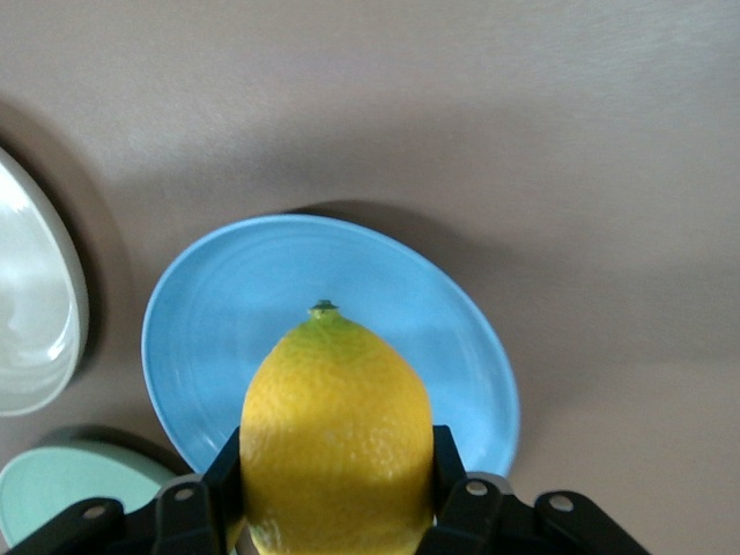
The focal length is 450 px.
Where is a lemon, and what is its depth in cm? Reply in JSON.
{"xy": [338, 444], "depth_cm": 12.1}
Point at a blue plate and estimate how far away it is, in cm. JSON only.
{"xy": [245, 283], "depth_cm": 23.3}
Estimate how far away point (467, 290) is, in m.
0.215
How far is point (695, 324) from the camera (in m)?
0.195
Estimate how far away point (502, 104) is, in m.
0.183
